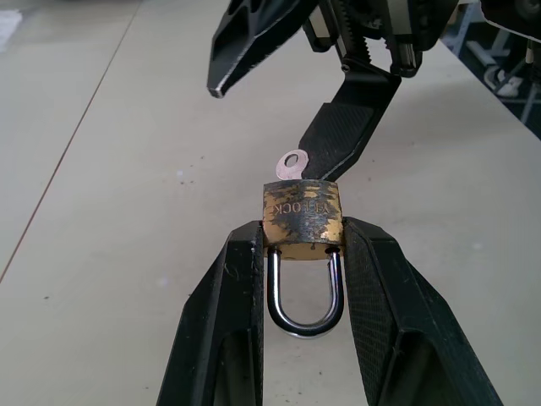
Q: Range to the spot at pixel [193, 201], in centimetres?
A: The camera is 22.7 cm from the spot at pixel [193, 201].
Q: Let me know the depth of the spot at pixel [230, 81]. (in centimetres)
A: Looks like 8.7 cm.
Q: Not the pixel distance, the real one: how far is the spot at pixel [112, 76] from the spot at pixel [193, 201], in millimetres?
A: 210 mm
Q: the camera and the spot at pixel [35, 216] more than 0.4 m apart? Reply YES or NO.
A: NO
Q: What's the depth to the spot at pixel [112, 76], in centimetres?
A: 34.5 cm.
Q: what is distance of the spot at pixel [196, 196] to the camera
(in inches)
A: About 9.0 in.
